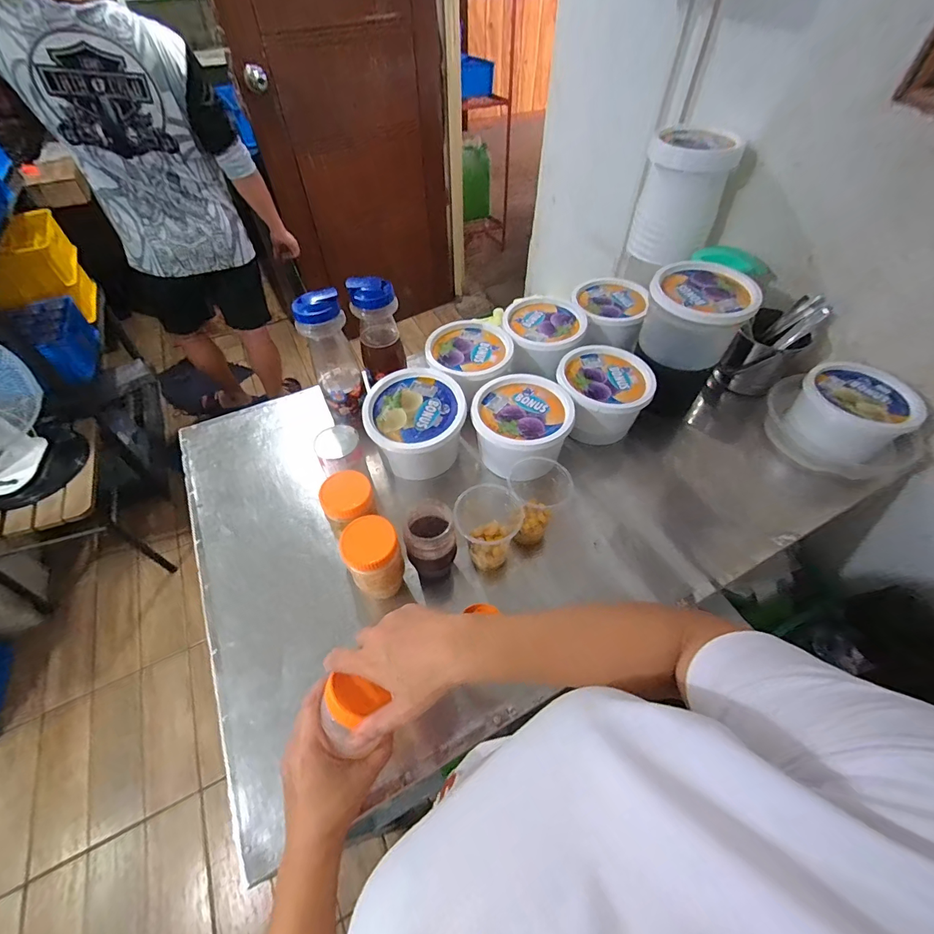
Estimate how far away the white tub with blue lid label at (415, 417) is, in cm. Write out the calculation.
Edge pixels: (414, 368), (414, 481)
Real size ≈ 20.2 cm
Apparent size = 481 − 368 = 113 px
Focal length ≈ 420 px
Depth = focal length × real size / apparent size = 420 × 20.2 / 113 = 75.1 cm
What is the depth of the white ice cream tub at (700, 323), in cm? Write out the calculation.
Edge pixels: (647, 311), (758, 311)
Real size ≈ 20.6 cm
Apparent size = 758 − 647 = 111 px
Depth = focal length × real size / apparent size = 420 × 20.6 / 111 = 77.9 cm
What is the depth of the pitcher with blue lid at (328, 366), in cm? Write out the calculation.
Edge pixels: (310, 291), (357, 427)
Real size ≈ 25.7 cm
Apparent size = √((357 − 310)² + (427 − 291)²) = 144 px
Depth = focal length × real size / apparent size = 420 × 25.7 / 144 = 75.0 cm
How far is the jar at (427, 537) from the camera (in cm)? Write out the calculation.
Edge pixels: (422, 502), (438, 580)
Real size ≈ 11.5 cm
Apparent size = √((438 − 422)² + (580 − 502)²) = 80 px
Depth = focal length × real size / apparent size = 420 × 11.5 / 80 = 60.4 cm
